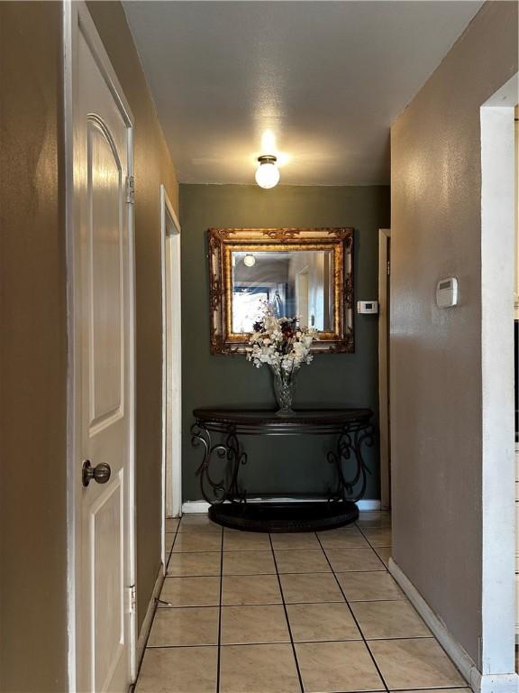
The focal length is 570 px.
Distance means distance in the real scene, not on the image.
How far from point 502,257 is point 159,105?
5.87ft

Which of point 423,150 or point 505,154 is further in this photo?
point 423,150

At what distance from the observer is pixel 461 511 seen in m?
2.16

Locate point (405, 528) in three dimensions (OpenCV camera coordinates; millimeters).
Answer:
(726, 900, 2852)

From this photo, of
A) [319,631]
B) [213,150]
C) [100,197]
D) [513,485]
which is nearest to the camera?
[100,197]

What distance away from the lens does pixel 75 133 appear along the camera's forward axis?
1295 mm

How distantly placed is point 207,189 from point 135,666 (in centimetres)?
317

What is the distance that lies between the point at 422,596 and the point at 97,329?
196 cm

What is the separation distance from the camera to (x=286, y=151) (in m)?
3.52

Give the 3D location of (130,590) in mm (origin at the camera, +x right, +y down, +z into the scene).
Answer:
(-462, 870, 2053)

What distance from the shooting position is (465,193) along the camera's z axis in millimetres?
2131

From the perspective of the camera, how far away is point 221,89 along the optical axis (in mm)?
2639

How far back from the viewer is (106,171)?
1.71m

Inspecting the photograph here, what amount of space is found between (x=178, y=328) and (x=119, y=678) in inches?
102

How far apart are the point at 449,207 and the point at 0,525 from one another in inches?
78.9

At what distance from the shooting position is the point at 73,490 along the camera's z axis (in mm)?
1271

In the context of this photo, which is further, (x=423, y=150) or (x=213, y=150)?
(x=213, y=150)

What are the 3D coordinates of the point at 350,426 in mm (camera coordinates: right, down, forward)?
(628, 553, 3986)

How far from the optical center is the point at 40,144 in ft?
3.55

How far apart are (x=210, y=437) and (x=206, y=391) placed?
0.34 m

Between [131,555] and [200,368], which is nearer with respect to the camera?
[131,555]

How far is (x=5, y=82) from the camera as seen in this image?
0.91 metres

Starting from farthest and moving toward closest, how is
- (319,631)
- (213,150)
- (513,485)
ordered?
(213,150) > (319,631) > (513,485)
